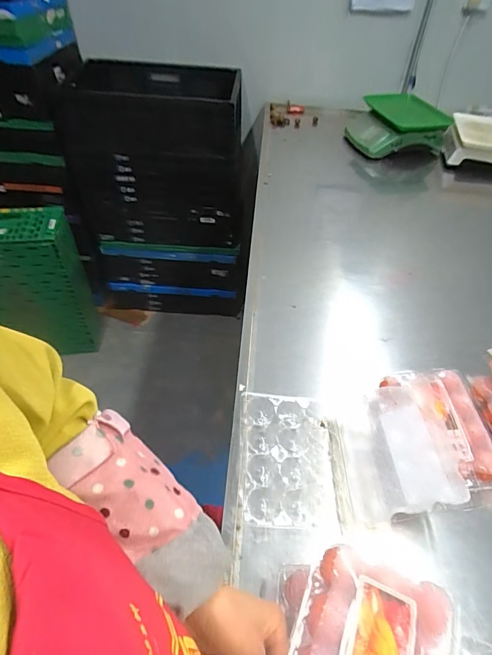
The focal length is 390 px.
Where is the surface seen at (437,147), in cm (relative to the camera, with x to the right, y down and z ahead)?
(67.8, -63.5, 137.3)

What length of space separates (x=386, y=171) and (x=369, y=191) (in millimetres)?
79

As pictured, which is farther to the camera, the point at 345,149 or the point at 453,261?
the point at 345,149

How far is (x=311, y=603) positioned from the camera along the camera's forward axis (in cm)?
37.1

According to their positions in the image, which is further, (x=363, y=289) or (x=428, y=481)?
(x=363, y=289)

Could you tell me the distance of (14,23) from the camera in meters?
1.05

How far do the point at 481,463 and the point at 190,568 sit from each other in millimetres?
421

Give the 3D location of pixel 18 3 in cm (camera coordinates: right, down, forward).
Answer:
(-59.8, -85.2, 109.6)

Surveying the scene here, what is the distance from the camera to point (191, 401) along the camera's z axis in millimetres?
1613

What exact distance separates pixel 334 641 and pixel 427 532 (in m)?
0.24

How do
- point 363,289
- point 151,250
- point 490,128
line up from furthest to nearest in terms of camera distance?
point 151,250
point 490,128
point 363,289

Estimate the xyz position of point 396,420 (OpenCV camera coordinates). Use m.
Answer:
(0.226, 0.140, 0.573)

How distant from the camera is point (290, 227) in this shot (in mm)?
1080

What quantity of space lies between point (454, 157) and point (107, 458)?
4.708 ft

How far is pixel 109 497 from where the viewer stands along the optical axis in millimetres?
334

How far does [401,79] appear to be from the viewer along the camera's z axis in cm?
165.6

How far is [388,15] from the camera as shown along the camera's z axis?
1410 mm

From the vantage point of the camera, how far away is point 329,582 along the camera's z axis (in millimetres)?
377

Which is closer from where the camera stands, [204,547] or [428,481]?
[204,547]

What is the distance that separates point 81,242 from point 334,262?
115.9 cm

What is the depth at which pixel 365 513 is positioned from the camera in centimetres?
49.8

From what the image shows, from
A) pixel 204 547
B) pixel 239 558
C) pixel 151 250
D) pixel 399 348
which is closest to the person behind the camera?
pixel 204 547

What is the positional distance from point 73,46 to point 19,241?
0.64m
